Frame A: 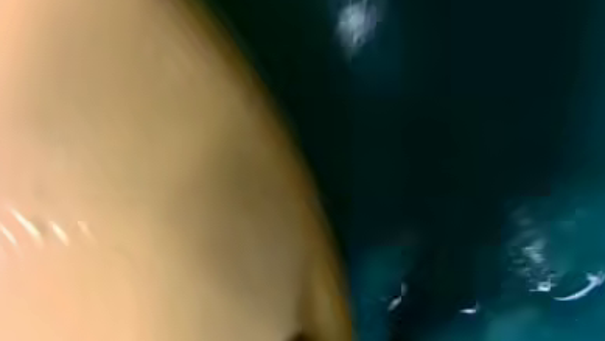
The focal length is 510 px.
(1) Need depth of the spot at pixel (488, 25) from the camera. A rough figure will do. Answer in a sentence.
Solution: It's roughly 71 millimeters from the lens.
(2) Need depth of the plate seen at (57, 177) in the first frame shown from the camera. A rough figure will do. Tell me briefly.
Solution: Estimated at 100 millimeters.
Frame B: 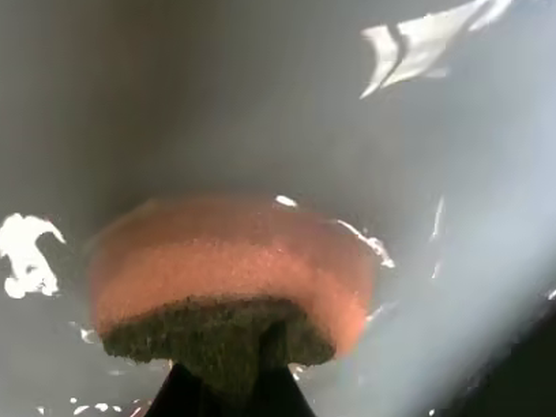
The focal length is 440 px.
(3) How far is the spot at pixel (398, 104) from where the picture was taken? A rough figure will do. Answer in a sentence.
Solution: It's about 72 millimeters away.
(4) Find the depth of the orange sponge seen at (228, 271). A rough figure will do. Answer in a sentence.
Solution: That's 75 millimeters.
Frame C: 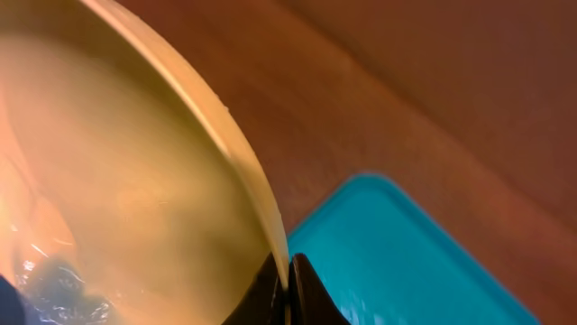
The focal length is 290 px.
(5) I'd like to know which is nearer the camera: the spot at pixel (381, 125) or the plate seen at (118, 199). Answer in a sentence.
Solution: The plate seen at (118, 199) sits closer.
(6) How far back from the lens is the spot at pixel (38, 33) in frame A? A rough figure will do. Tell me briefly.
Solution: 88 millimeters or so.
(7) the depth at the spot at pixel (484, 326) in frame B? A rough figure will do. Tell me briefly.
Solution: Close to 99 millimeters.
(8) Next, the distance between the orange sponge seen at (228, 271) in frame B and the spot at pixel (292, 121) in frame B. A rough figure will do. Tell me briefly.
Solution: Looks like 27 millimeters.
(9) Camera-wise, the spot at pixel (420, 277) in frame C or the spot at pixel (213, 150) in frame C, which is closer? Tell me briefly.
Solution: Looks like the spot at pixel (213, 150) in frame C.
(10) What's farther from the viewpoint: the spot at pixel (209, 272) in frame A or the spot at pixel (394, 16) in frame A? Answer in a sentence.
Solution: The spot at pixel (209, 272) in frame A is further.
